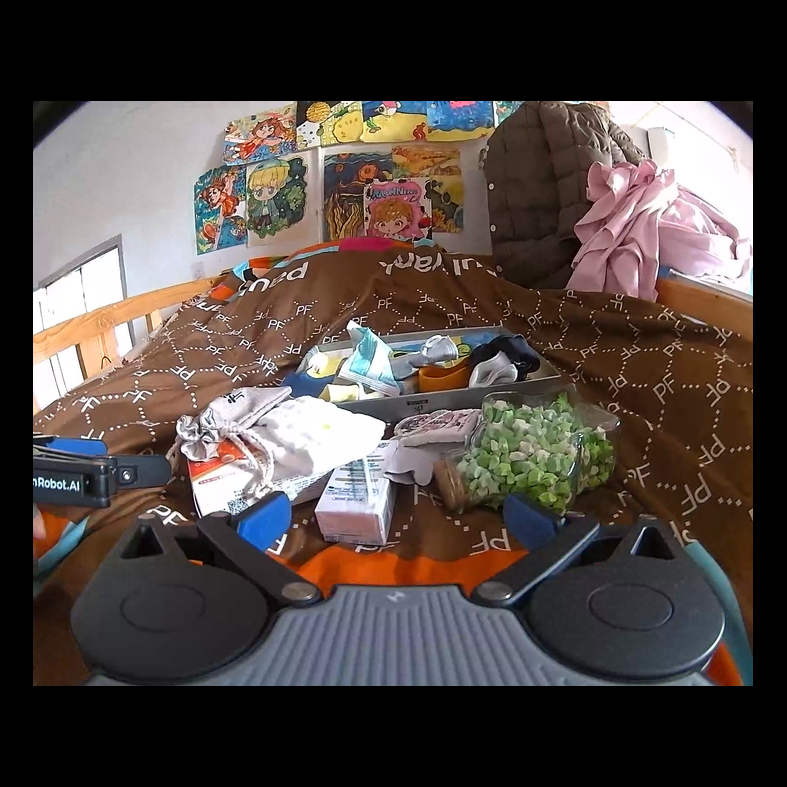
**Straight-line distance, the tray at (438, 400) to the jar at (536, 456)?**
approximately 5.9 inches

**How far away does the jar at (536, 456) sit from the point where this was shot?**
approximately 10.2 inches

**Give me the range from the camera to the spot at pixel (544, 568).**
approximately 2.4 inches

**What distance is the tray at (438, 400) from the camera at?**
approximately 15.0 inches

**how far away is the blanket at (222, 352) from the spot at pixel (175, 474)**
approximately 13.0 inches

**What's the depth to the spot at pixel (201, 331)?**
approximately 21.8 inches

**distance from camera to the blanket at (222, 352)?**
approximately 21.3 inches

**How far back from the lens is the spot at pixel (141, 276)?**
approximately 44.4 inches

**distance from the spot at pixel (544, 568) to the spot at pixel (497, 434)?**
approximately 9.4 inches

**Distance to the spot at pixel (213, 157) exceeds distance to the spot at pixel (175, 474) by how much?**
approximately 25.3 inches

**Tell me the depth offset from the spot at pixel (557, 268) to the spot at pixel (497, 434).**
approximately -16.6 inches

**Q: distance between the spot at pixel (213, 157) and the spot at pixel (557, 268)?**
approximately 54.4 inches

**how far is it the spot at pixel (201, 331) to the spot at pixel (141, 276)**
approximately 44.2 inches

